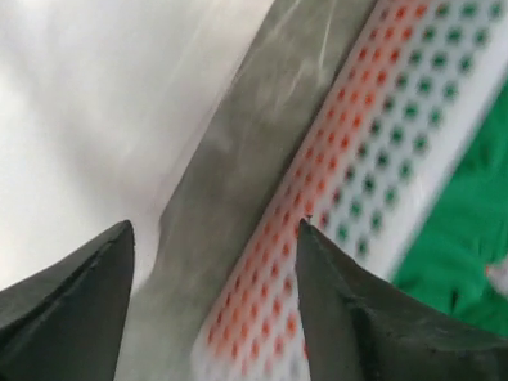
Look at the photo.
Operator: Determine whether the gripper fingers lie to the left or right of the white cloth near (x=31, y=32) in image coordinates.
Robot: right
Operator: If we drive the gripper forward 0.1 m, do the fingertips go past the point where they'd be even with the white cloth near (x=31, y=32)? Answer yes or no.
Robot: yes
